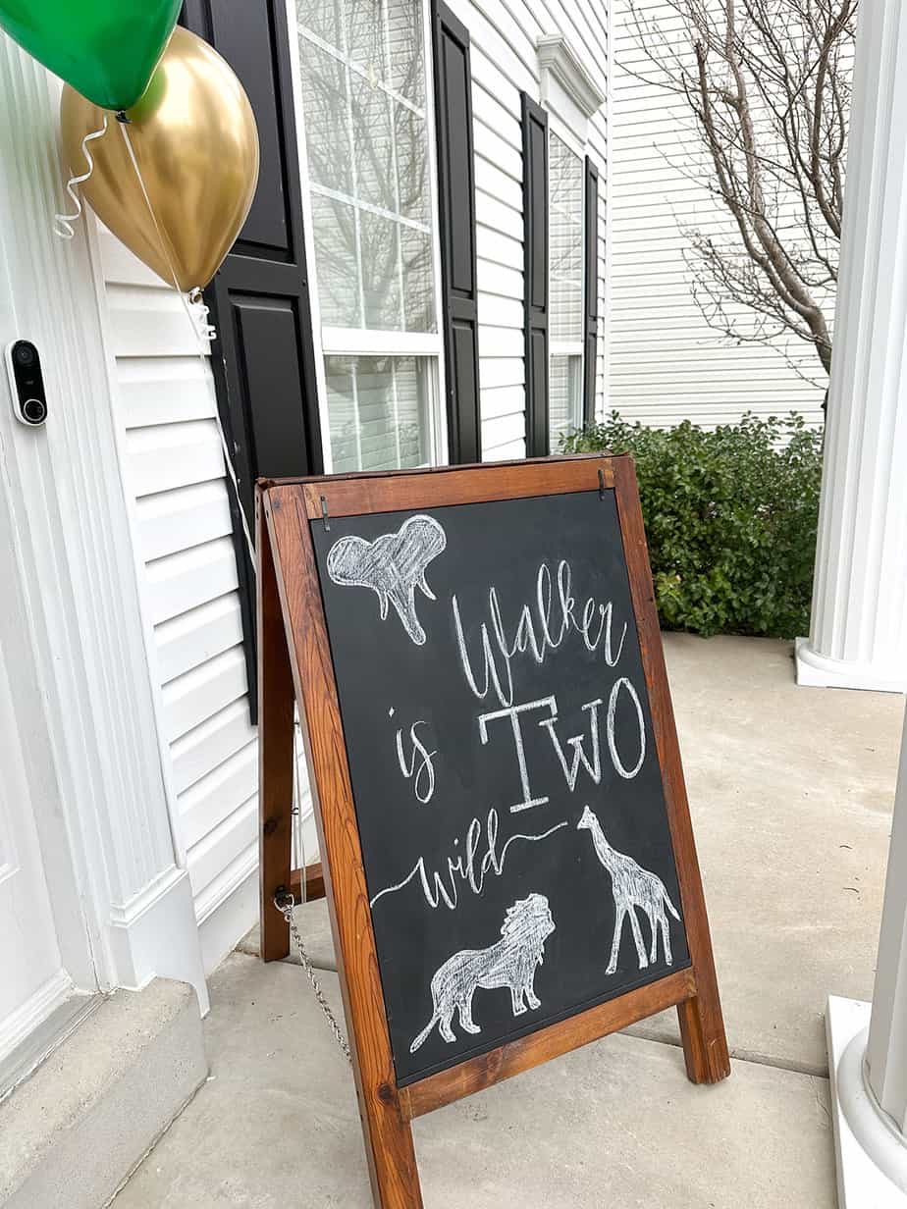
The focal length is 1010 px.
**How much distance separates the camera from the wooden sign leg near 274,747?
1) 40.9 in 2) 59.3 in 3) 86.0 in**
2)

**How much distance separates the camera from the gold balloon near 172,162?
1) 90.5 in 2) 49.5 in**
2)

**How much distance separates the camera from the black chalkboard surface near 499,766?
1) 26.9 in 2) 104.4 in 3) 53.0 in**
3)

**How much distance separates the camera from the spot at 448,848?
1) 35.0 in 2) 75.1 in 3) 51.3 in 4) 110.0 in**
3)

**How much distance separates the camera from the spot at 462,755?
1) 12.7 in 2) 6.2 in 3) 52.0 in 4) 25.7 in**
3)

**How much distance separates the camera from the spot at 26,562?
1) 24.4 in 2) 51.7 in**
2)

